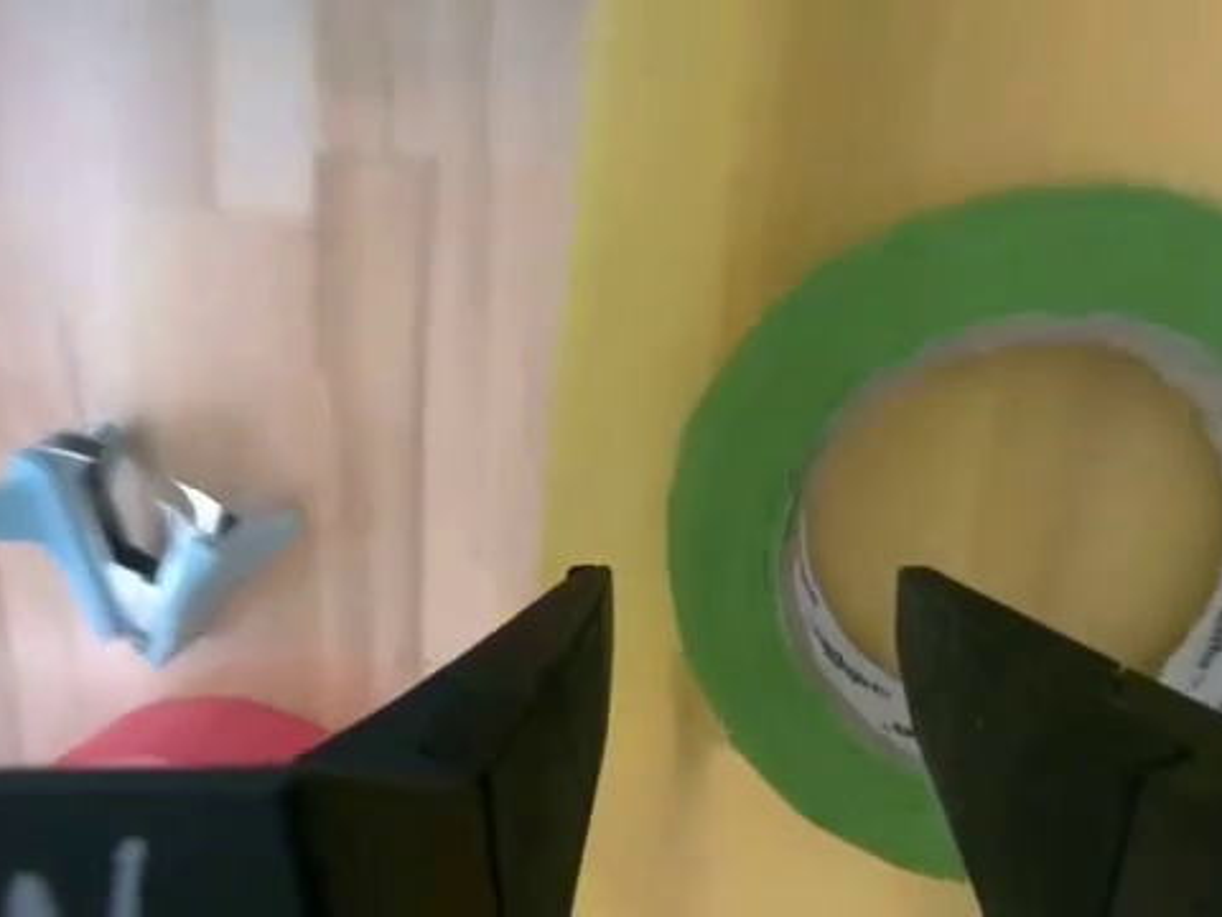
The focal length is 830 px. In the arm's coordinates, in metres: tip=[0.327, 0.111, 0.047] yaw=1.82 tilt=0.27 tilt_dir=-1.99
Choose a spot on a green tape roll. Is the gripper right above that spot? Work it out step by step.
Green tape roll: pixel (1129, 268)
Going straight down, the gripper lands at: (786, 548)
Offset right in the image ≈ 0.050 m
Offset up in the image ≈ 0.046 m
Image right, in the arm's axes = (cos(yaw), sin(yaw)) = (cos(1.82), sin(1.82)) = (-0.247, 0.969)
Image up, in the arm's axes = (-sin(yaw), cos(yaw)) = (-0.969, -0.247)
Move = offset right * image right + offset up * image up = 0.050 * (-0.247, 0.969) + 0.046 * (-0.969, -0.247) = (-0.057, 0.037) m
New position = tip + move = (0.327, 0.111) + (-0.057, 0.037) = (0.270, 0.148) m
Length of the move = sqrt((-0.057)^2 + 0.037^2) = 0.068 m
Lined up (within 0.02 m)? 0.068 >= 0.02, so no
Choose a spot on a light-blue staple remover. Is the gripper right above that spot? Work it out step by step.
Light-blue staple remover: pixel (151, 597)
Going straight down, the gripper lands at: (786, 548)
Offset right in the image ≈ -0.134 m
Offset up in the image ≈ -0.020 m
Image right, in the arm's axes = (cos(yaw), sin(yaw)) = (cos(1.82), sin(1.82)) = (-0.247, 0.969)
Image up, in the arm's axes = (-sin(yaw), cos(yaw)) = (-0.969, -0.247)
Move = offset right * image right + offset up * image up = -0.134 * (-0.247, 0.969) + (-0.020) * (-0.969, -0.247) = (0.052, -0.125) m
New position = tip + move = (0.327, 0.111) + (0.052, -0.125) = (0.379, -0.014) m
Length of the move = sqrt(0.052^2 + (-0.125)^2) = 0.135 m
Lined up (within 0.02 m)? 0.135 >= 0.02, so no
